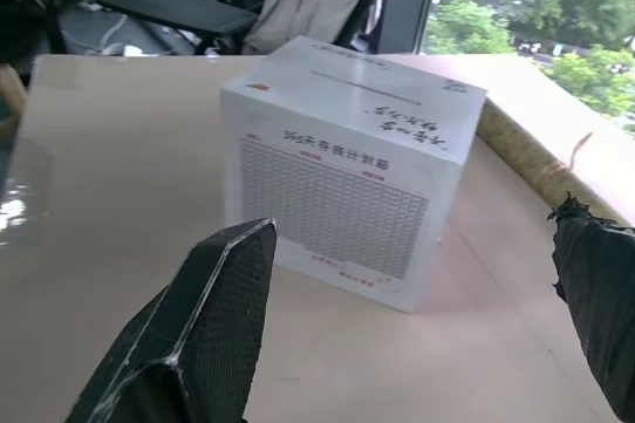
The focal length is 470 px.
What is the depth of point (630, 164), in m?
0.569
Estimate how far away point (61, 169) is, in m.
0.415
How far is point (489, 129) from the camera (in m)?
0.571
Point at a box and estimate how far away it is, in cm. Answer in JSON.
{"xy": [347, 141], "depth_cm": 29.7}
